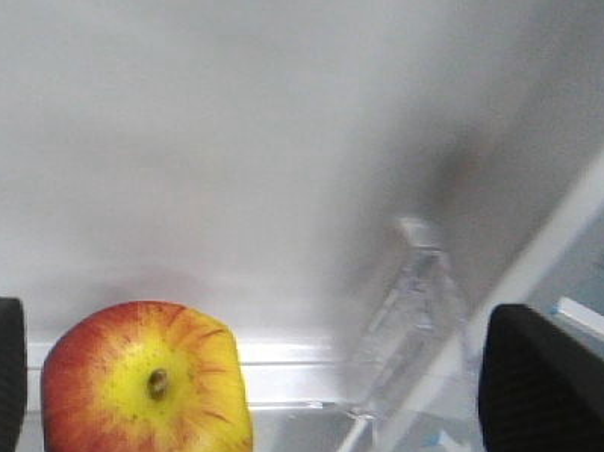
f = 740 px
<question>Facing the lens head-on, would the apple be off to your right or left?
(A) right
(B) left</question>
<answer>(A)</answer>
<question>Which thirds line would the apple have to cross the centre of the frame to reach: right or left?
(A) right
(B) left</question>
<answer>(A)</answer>
